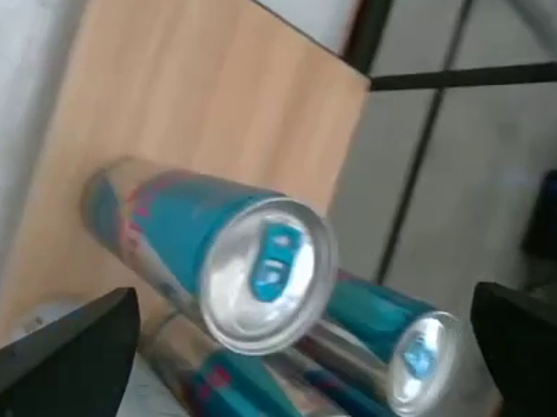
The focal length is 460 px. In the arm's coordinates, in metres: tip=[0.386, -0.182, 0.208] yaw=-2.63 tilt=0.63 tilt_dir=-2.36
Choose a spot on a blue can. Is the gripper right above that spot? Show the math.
Blue can: pixel (218, 257)
Going straight down, the gripper lands at: (214, 272)
Offset right in the picture ≈ 0.001 m
Offset up in the picture ≈ 0.004 m
Picture right, in the arm's axes = (cos(yaw), sin(yaw)) = (cos(-2.63), sin(-2.63)) = (-0.872, -0.490)
Picture up, in the arm's axes = (-sin(yaw), cos(yaw)) = (0.490, -0.872)
Move = offset right * picture right + offset up * picture up = 0.001 * (-0.872, -0.490) + 0.004 * (0.490, -0.872) = (0.001, -0.004) m
Goal = tip + move = (0.386, -0.182) + (0.001, -0.004) = (0.387, -0.186) m
Length of the move = sqrt(0.001^2 + (-0.004)^2) = 0.004 m
Lined up (within 0.02 m)? 0.004 < 0.02, so yes
